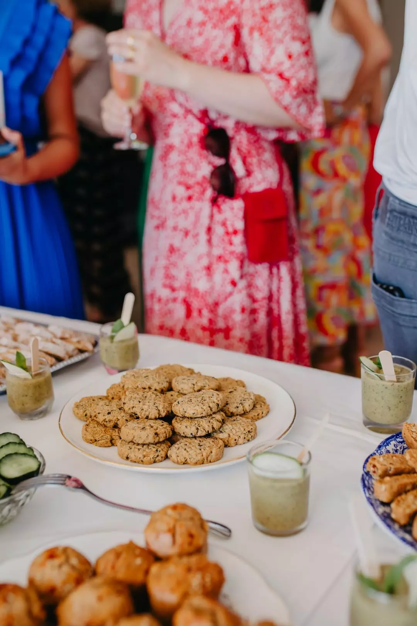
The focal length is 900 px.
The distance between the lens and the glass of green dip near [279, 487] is 89.0 cm.
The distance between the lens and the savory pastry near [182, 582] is 76.1 cm.
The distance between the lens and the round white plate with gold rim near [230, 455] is 101.4 cm.
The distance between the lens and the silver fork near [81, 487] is 94.5 cm.
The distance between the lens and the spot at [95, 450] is 103.6 cm.
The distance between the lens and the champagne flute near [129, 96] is 158.3 cm.
